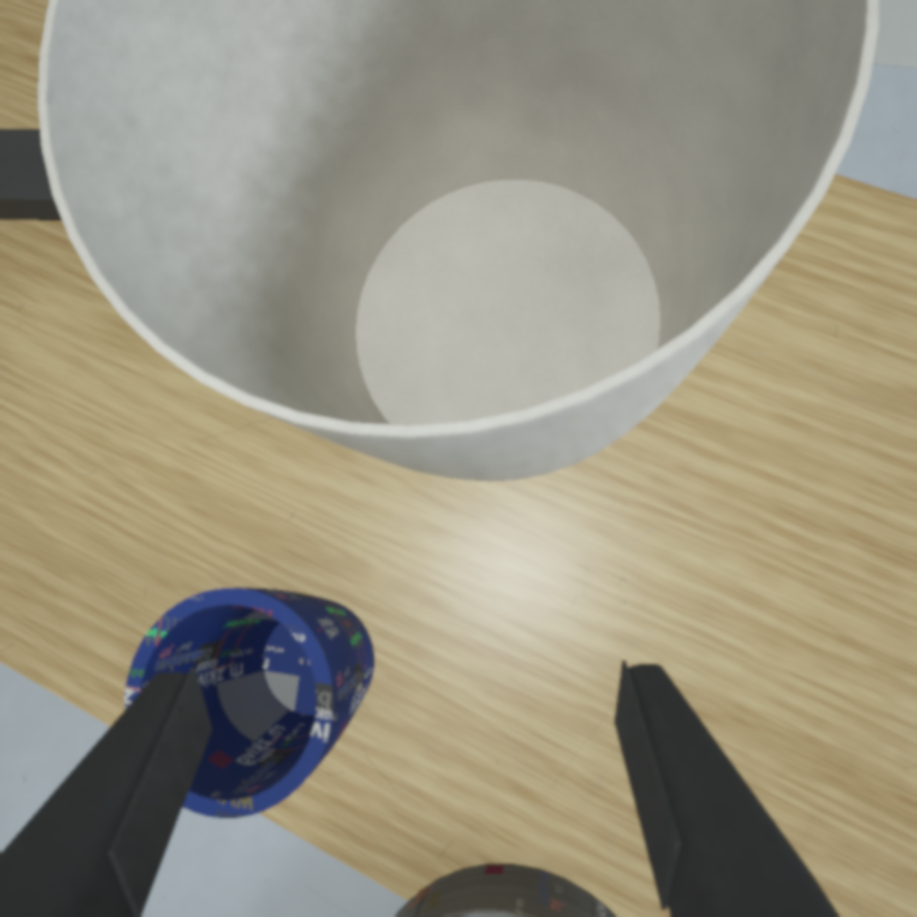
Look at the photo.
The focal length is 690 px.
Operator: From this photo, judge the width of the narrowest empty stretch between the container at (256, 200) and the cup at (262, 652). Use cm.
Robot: ~4.0 cm
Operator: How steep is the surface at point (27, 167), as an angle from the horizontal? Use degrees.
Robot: ~0°
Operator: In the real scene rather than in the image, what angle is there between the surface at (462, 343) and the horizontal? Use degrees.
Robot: ~0°
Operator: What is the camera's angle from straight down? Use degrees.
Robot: ~11°
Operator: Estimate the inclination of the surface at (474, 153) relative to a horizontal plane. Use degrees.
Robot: ~82°
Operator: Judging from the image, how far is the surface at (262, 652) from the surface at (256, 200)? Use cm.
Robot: ~13.1 cm
